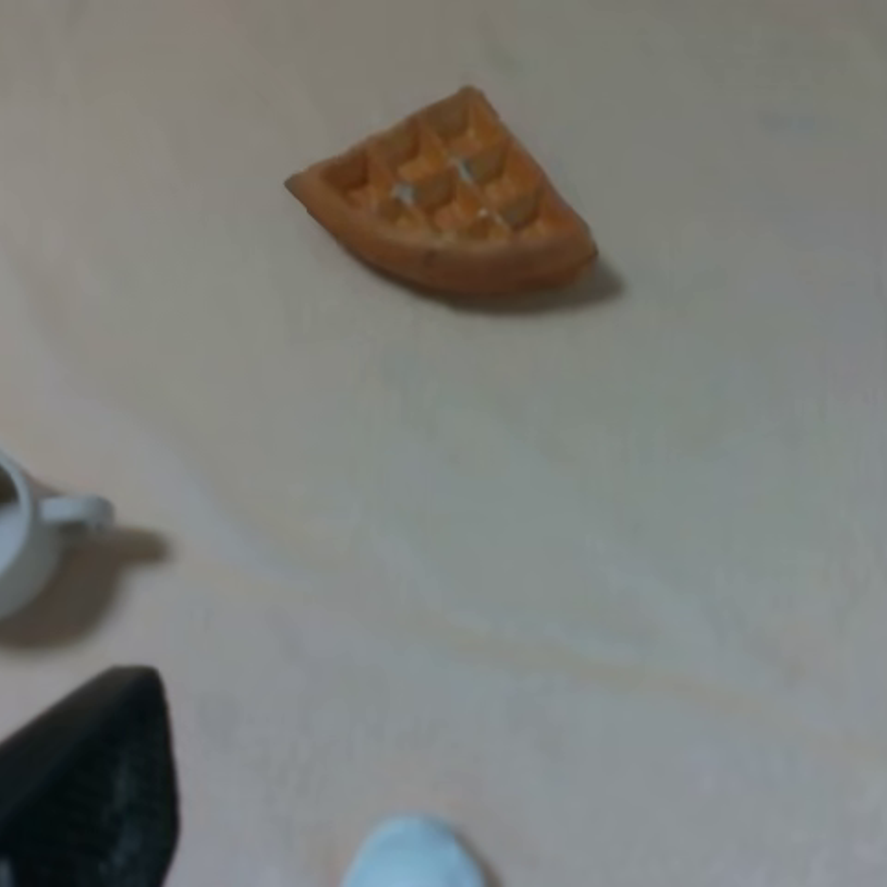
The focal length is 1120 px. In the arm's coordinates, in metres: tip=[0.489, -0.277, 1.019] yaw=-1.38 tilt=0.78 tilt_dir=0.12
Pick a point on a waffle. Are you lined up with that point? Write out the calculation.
Waffle: pixel (438, 198)
Spot straight below the gripper: (497, 843)
Offset right in the picture ≈ -0.026 m
Offset up in the picture ≈ 0.220 m
Picture right, in the arm's axes = (cos(yaw), sin(yaw)) = (cos(-1.38), sin(-1.38)) = (0.190, -0.982)
Picture up, in the arm's axes = (-sin(yaw), cos(yaw)) = (0.982, 0.190)
Move = offset right × picture right + offset up × picture up = -0.026 × (0.190, -0.982) + 0.220 × (0.982, 0.190) = (0.211, 0.067) m
Goal = tip + move = (0.489, -0.277) + (0.211, 0.067) = (0.700, -0.210) m
Distance to move = √(0.211² + 0.067²) = 0.221 m
Lined up (within 0.02 m)? 0.221 ≥ 0.02, so no
